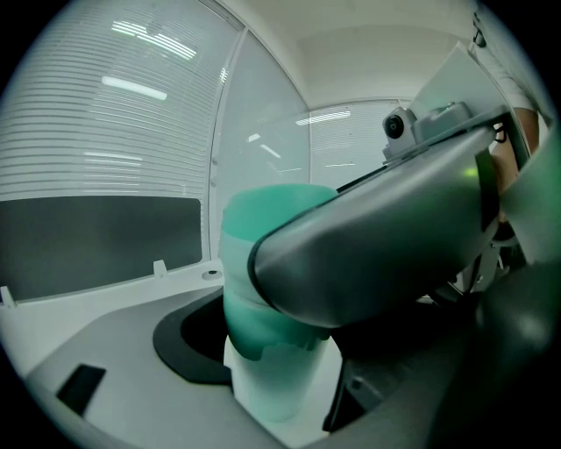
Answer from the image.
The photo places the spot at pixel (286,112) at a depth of 0.99 m.
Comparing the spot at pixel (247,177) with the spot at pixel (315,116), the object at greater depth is the spot at pixel (315,116).
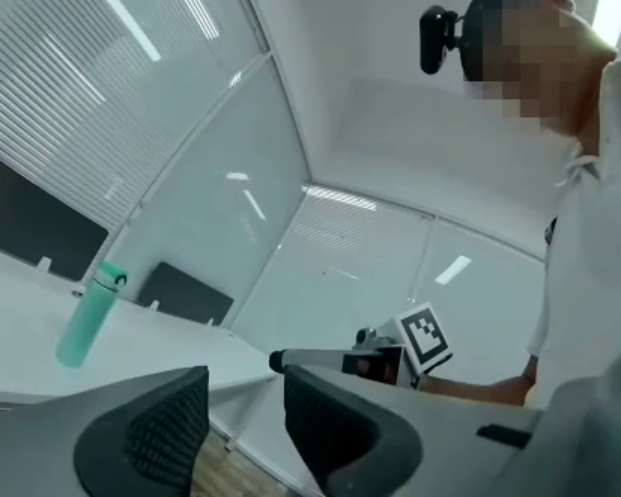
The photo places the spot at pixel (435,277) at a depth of 1.73 m.
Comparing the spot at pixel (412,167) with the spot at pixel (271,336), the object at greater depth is the spot at pixel (412,167).
